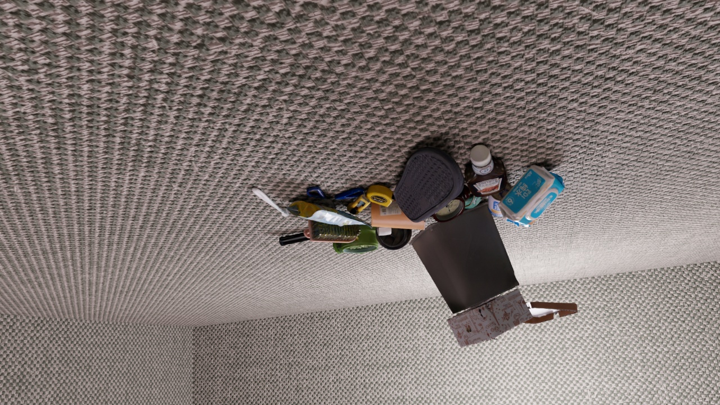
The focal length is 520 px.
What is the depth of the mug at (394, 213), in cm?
118.8
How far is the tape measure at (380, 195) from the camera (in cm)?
110.0
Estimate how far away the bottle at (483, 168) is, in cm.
100.8
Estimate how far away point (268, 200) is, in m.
1.110
